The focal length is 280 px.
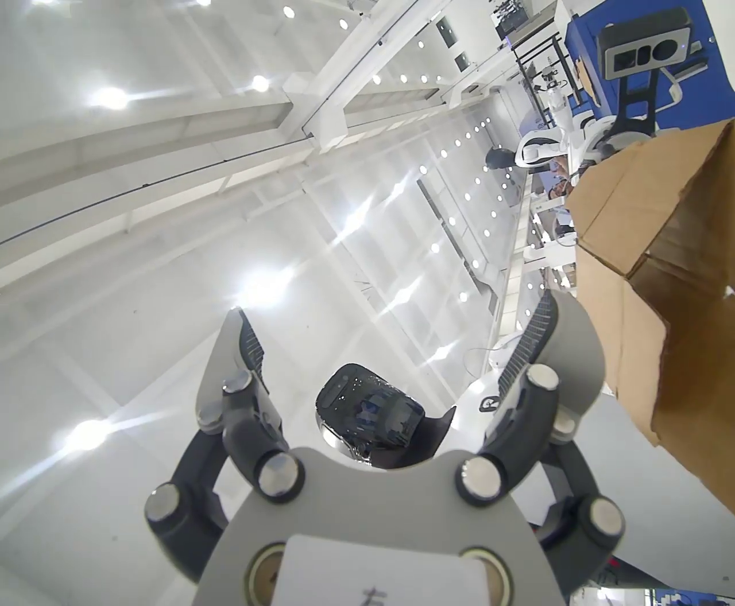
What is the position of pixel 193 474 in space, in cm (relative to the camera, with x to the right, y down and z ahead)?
(-5.0, 5.1, 6.9)

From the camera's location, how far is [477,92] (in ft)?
22.685

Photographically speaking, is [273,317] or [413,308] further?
[413,308]

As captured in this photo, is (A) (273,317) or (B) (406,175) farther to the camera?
(B) (406,175)

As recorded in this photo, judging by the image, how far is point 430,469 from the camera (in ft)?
0.199

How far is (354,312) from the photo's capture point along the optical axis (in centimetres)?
447.4

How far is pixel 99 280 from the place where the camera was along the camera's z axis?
114.66 inches

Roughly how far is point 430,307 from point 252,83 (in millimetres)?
4774

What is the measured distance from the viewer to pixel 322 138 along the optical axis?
182.26 inches

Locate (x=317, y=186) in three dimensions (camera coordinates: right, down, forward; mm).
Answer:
(-1053, -1780, 4755)

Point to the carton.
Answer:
(649, 270)

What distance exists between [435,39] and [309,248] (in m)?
6.152

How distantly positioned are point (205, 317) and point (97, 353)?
3.882 feet

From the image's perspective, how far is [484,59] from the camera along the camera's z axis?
19.872ft

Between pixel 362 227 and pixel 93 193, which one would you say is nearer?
pixel 93 193

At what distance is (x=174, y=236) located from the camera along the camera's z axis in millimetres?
3451

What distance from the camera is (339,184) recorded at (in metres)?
5.009

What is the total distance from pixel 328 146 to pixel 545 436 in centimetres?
532.9
